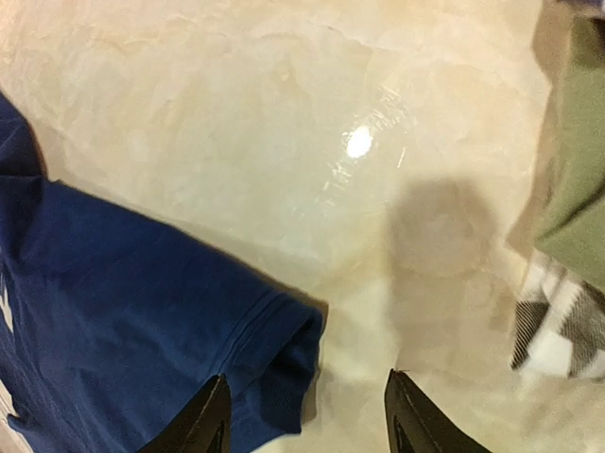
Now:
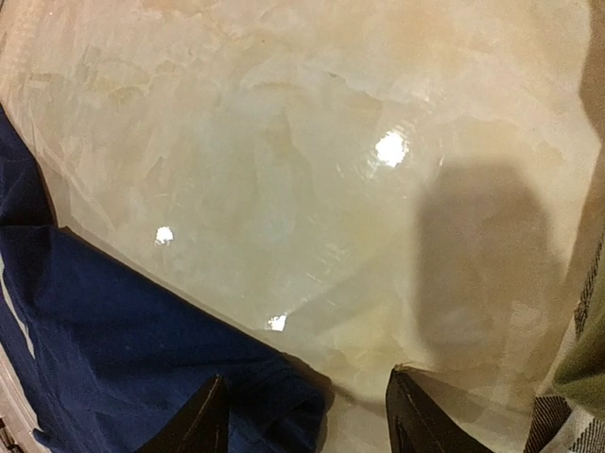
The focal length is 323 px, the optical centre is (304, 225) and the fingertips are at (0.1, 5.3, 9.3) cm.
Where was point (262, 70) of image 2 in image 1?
[269, 24]
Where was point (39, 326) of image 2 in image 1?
[22, 282]
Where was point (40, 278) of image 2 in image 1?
[28, 229]
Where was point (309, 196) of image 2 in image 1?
[310, 123]
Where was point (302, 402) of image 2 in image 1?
[301, 325]
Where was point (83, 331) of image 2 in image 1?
[73, 280]
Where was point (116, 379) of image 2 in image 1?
[106, 325]
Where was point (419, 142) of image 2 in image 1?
[402, 79]
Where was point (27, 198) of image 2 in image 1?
[18, 155]
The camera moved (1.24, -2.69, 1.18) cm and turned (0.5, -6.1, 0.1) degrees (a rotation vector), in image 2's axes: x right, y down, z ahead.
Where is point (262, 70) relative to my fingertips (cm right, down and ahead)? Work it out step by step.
Match in image 1: (269, 24)
Lens distortion: large, but it has little effect on this depth
With the camera's turn undone = (269, 24) rotated by (-0.5, 6.1, -0.1) degrees = (303, 29)
Shift in x = 303 - 262 = 41 px
Pixels from centre = 303 - 304 = -1 px
Depth = (focal length * move right - pixels from centre * move ahead) / shift = (323 * 1.24 - (-1) * 1.18) / 41 = (400.52 - (-1.18)) / 41 = 401.7 / 41 = 9.8 cm
Right of the camera: about -1.4 cm
Down from the camera: about -5.1 cm
From the fingertips = (right, down, depth) - fingertips = (-1.4, -5.1, 9.8) - (0.1, 5.3, 9.3) = (-1.5, -10.4, 0.5) cm
Between the fingers? no
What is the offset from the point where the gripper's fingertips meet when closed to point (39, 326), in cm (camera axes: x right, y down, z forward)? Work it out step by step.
Match in image 1: (22, 282)
Lens distortion: too large to triangulate
Estimated depth: about 16.0 cm
Right of the camera: about -18.0 cm
Down from the camera: about 6.9 cm
From the fingertips = (right, down, depth) - fingertips = (-18.0, 6.9, 16.0) - (0.1, 5.3, 9.3) = (-18.1, 1.6, 6.7) cm
Between the fingers? no
